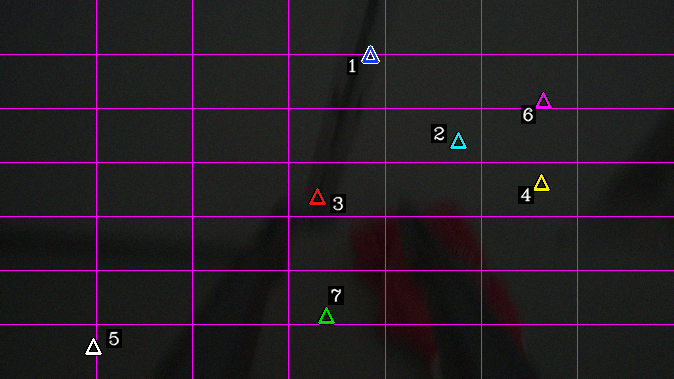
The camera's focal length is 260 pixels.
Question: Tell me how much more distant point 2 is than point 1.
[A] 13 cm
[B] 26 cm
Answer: [A] 13 cm

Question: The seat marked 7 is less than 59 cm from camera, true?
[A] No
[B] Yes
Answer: [B] Yes

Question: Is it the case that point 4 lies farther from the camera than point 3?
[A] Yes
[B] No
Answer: [A] Yes

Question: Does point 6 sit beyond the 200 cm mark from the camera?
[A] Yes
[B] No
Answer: [B] No

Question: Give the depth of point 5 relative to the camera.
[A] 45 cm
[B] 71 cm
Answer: [A] 45 cm

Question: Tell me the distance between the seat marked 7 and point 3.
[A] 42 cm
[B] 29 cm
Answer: [A] 42 cm

